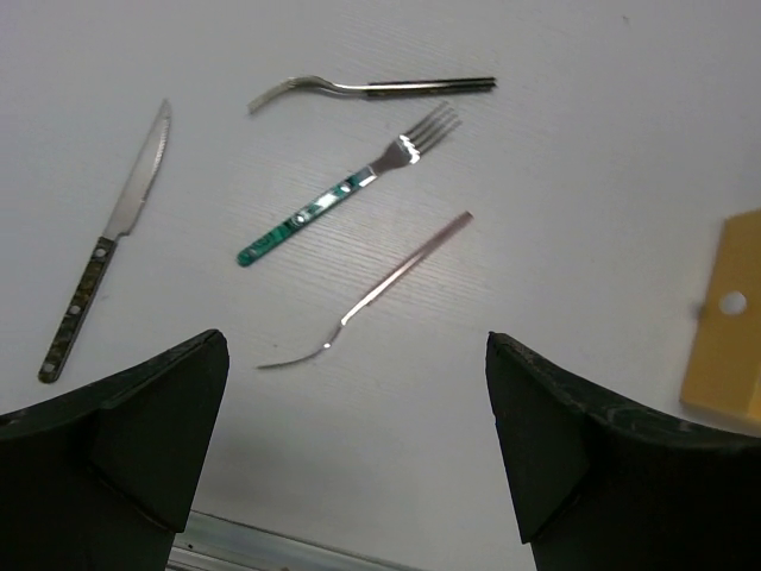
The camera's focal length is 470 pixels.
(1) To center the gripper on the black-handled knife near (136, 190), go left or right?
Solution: left
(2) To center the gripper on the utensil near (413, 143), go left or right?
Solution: right
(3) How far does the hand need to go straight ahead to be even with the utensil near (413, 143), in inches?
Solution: approximately 10.6 inches
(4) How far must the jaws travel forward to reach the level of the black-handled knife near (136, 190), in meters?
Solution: approximately 0.209 meters
